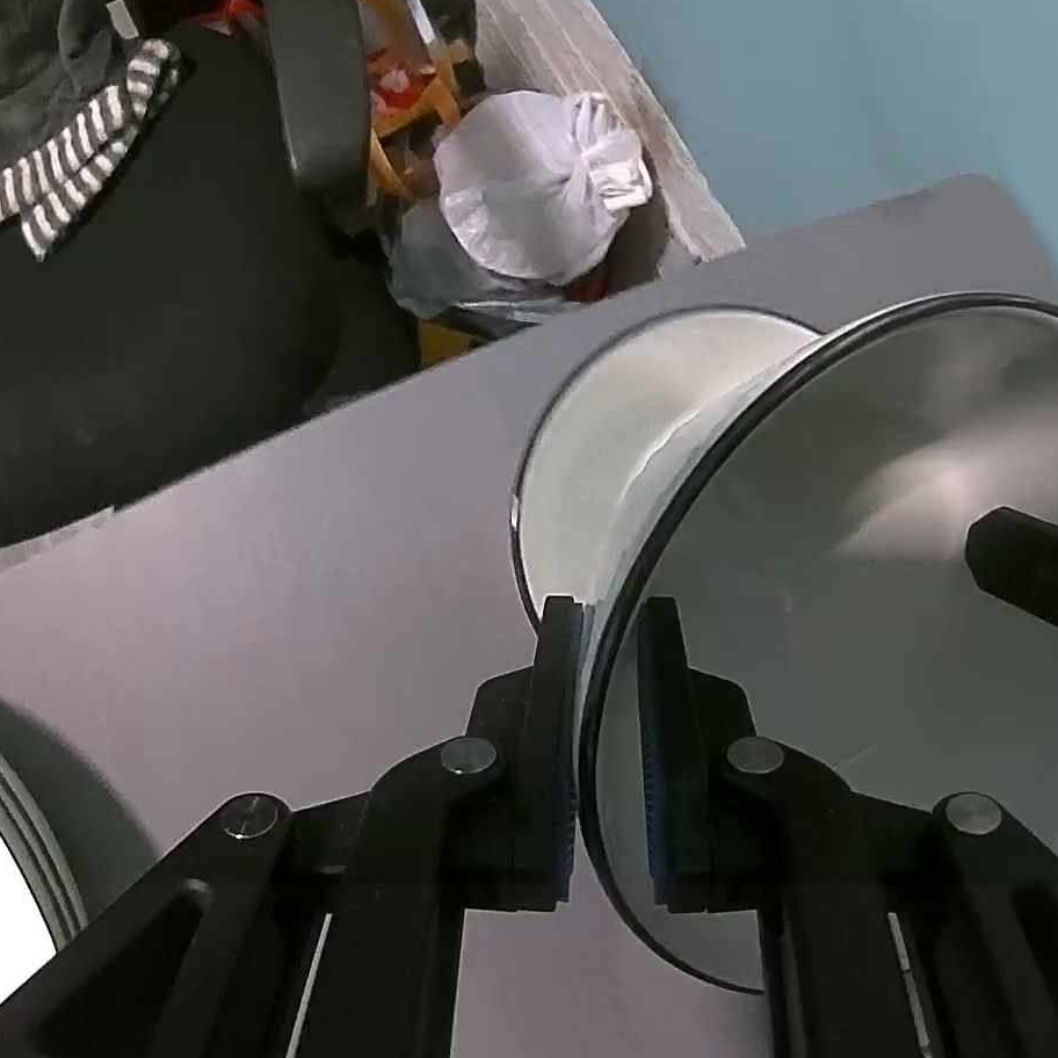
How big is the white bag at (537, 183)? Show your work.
True span ≈ 19.7 cm
Edge pixels: (461, 246), (620, 117)
Apparent span = sqrt((620 - 461)^2 + (246 - 117)^2) = 205 px
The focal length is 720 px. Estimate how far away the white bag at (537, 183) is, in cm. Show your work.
Distance from the camera = focal length * true span / apparent span = 720 * 19.7 / 205 = 69.2 cm
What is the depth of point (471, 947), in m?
0.211
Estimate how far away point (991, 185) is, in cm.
31.5
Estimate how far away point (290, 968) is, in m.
0.054
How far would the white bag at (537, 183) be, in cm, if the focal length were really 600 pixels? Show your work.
Distance from the camera = focal length * true span / apparent span = 600 * 19.7 / 205 = 57.7 cm
